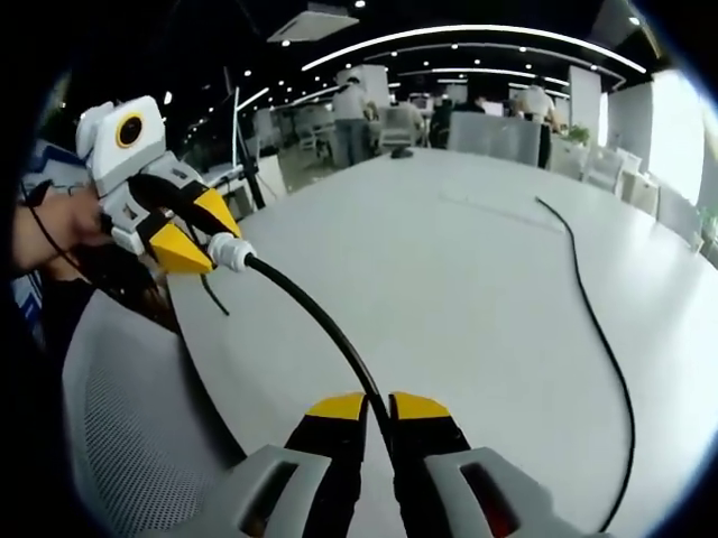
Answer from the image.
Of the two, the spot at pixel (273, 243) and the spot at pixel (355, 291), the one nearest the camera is the spot at pixel (355, 291).
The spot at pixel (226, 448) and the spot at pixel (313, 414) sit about 20 centimeters from each other.
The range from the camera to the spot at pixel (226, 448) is 16 centimeters.
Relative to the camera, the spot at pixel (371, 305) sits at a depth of 29 centimeters.
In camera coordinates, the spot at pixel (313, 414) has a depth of 8 centimeters.
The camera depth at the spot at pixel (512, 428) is 15 centimeters.
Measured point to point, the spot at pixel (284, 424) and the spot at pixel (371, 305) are 17 centimeters apart.
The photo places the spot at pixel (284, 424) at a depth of 18 centimeters.
